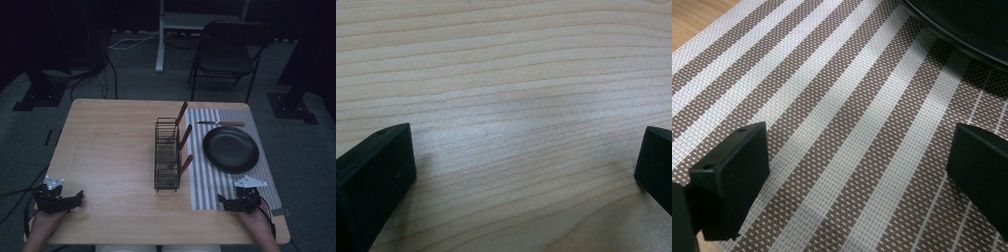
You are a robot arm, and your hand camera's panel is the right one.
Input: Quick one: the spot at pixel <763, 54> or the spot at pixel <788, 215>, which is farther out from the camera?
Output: Of the spot at pixel <788, 215> and the spot at pixel <763, 54>, the more distant from the viewpoint is the spot at pixel <763, 54>.
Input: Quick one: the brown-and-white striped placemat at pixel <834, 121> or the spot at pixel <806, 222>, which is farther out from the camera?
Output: Of the spot at pixel <806, 222> and the brown-and-white striped placemat at pixel <834, 121>, the more distant from the viewpoint is the brown-and-white striped placemat at pixel <834, 121>.
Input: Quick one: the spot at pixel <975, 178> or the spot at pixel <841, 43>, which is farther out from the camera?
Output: Of the spot at pixel <841, 43> and the spot at pixel <975, 178>, the more distant from the viewpoint is the spot at pixel <841, 43>.
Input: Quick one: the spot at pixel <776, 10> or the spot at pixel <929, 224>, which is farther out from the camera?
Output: Of the spot at pixel <929, 224> and the spot at pixel <776, 10>, the more distant from the viewpoint is the spot at pixel <776, 10>.
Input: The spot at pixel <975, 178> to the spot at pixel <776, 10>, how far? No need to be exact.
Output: distance from the spot at pixel <975, 178> to the spot at pixel <776, 10> is roughly 6 inches
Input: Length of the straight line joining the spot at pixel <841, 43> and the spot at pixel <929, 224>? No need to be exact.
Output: A string stretched from the spot at pixel <841, 43> to the spot at pixel <929, 224> would measure 4 inches.
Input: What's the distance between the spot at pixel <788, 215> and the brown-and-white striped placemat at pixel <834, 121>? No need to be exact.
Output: The spot at pixel <788, 215> and the brown-and-white striped placemat at pixel <834, 121> sit about 2 inches from each other.
